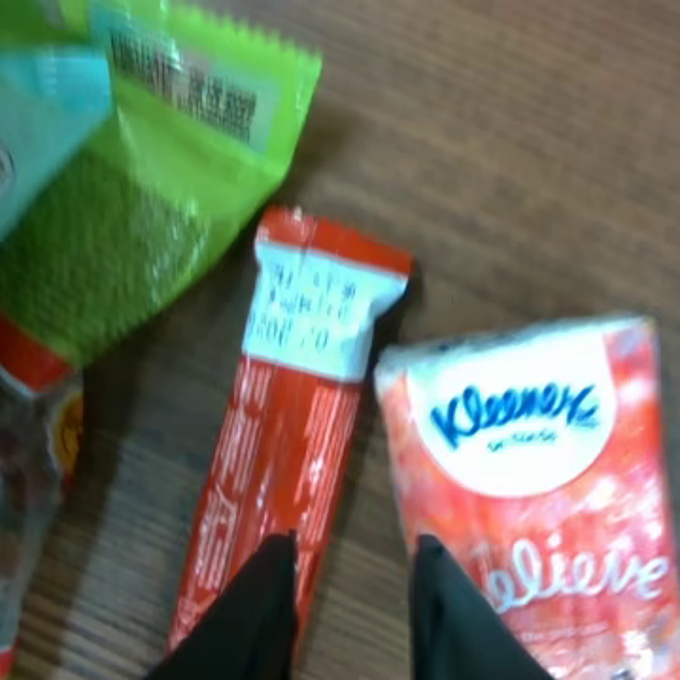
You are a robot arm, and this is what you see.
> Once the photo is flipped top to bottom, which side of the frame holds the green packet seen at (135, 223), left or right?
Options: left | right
left
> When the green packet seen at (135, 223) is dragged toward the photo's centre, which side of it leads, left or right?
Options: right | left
right
